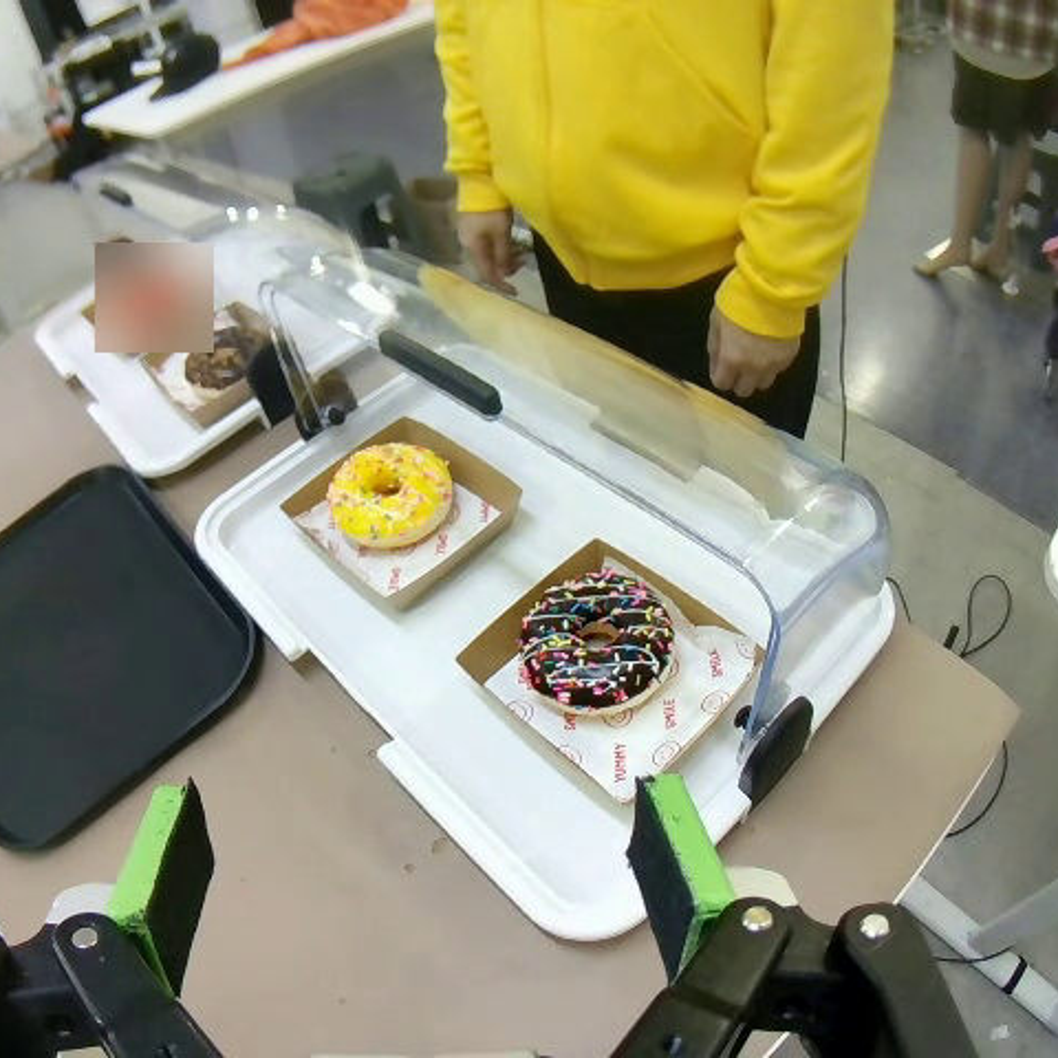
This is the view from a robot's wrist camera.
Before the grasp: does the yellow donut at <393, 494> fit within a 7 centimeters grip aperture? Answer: No
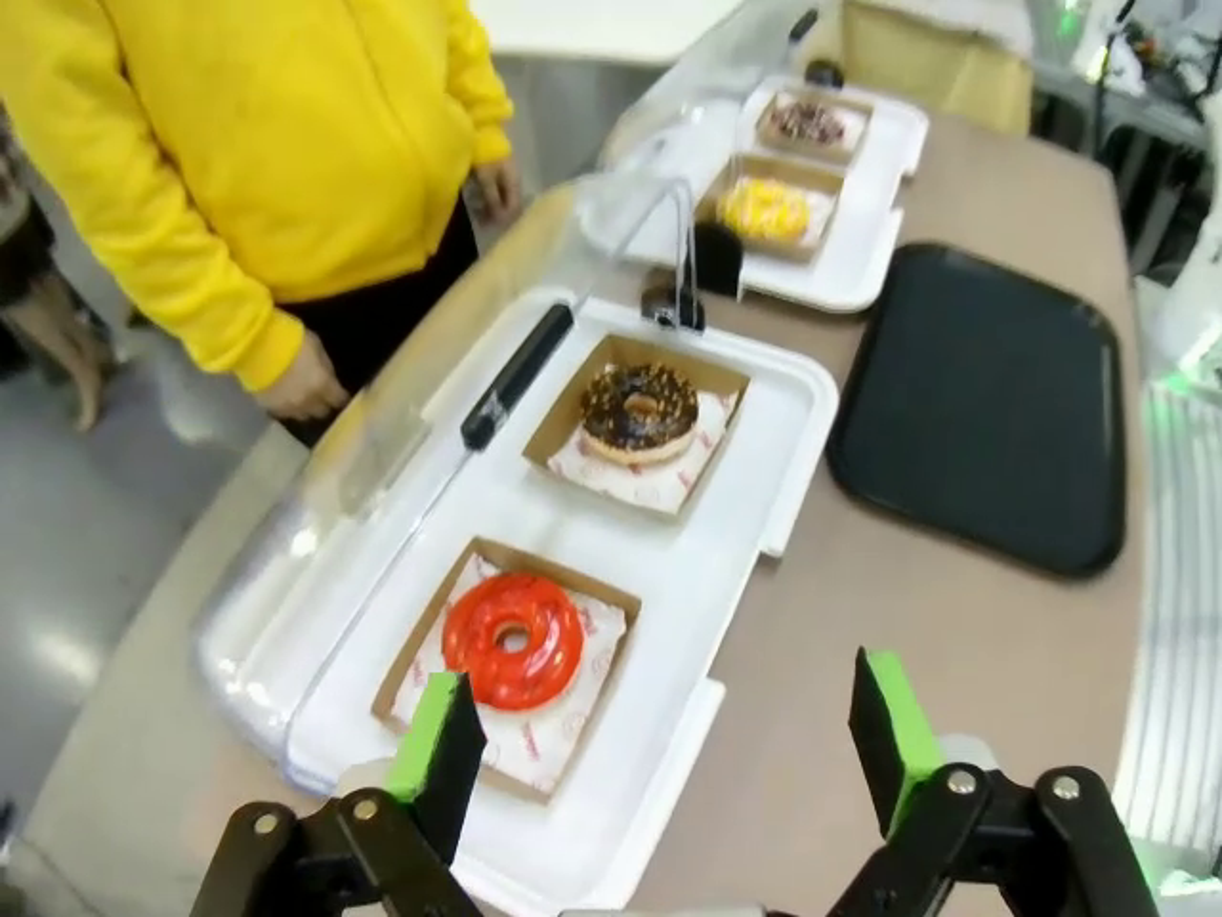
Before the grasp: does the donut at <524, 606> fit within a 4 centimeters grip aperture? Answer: No
